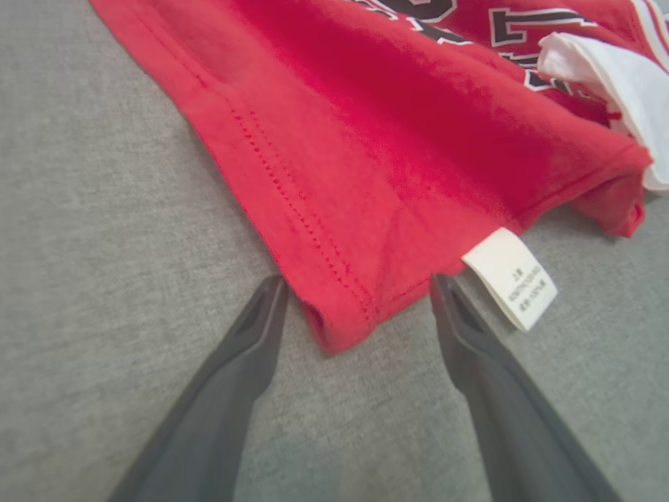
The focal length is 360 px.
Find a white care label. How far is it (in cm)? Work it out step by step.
Pixel: (509, 277)
Edges: (484, 240), (541, 315)
Apparent size = √((541 − 484)² + (315 − 240)²) = 94 px
Physical size ≈ 3.0 cm
Distance = focal length × physical size ÷ apparent size = 360 × 3.0 ÷ 94 = 11.5 cm
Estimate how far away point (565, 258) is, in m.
0.15
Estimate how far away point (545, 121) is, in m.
0.12
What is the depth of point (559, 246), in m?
0.15
